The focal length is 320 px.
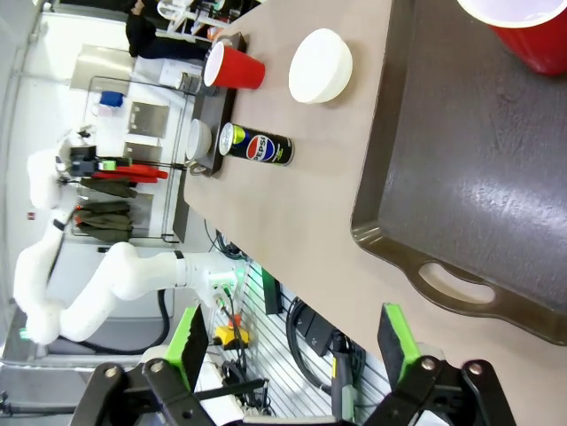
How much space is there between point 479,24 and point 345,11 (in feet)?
0.816

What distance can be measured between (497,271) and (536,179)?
0.290ft

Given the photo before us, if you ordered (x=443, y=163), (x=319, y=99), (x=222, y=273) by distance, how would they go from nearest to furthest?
(x=443, y=163)
(x=319, y=99)
(x=222, y=273)

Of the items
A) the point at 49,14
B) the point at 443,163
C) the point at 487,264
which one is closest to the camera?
the point at 487,264

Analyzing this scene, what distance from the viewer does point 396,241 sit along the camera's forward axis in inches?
13.61

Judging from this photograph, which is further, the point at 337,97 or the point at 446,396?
the point at 337,97

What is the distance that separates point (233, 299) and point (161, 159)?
3.835 m

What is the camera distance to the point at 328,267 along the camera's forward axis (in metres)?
0.442

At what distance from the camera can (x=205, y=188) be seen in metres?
0.884

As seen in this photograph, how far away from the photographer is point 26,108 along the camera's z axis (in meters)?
3.031

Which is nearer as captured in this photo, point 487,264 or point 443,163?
point 487,264

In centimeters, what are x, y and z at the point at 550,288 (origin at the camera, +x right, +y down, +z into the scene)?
(22.0, 5.7, 19.5)

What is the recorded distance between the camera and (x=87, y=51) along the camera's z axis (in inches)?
127.78

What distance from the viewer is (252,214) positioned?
63.9 cm

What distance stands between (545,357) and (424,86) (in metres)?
0.301

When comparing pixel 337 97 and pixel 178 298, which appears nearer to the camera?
pixel 337 97

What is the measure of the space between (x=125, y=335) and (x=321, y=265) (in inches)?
186.71

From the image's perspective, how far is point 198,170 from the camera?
88.9 cm

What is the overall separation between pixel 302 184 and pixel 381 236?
183 mm

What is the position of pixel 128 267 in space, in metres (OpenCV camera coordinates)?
(-0.438, 0.134, 0.821)

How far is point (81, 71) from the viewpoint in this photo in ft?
10.843

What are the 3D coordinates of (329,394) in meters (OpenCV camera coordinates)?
(0.094, 0.367, 0.604)

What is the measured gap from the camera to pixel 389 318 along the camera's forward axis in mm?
117
